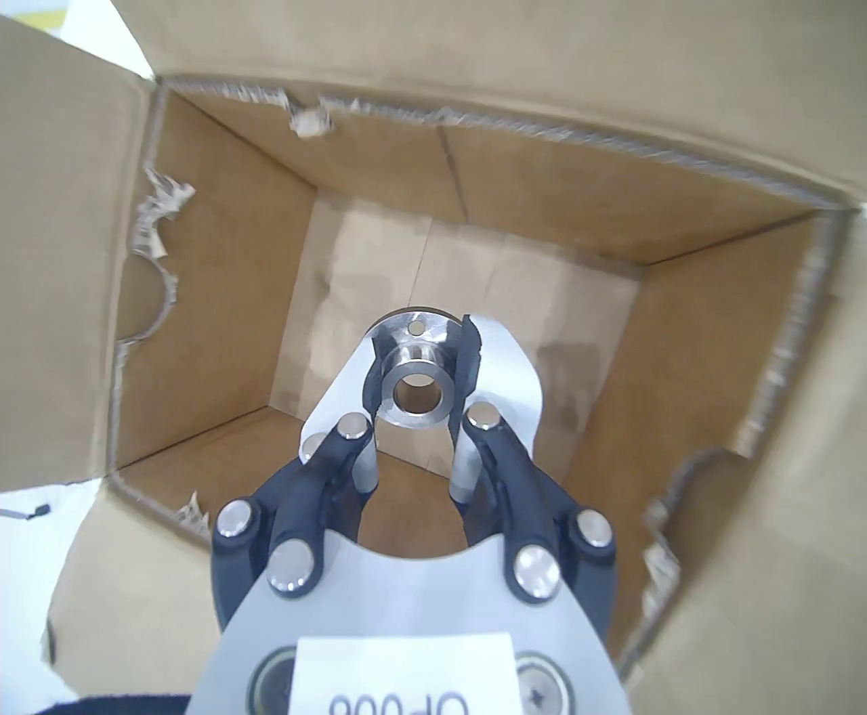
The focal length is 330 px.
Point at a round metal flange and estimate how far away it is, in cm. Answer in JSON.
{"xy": [416, 343], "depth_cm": 12.4}
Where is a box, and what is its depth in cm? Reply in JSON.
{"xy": [179, 244], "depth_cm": 18.8}
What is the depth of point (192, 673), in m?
0.150
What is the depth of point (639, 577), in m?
0.138
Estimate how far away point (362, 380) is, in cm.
10.4
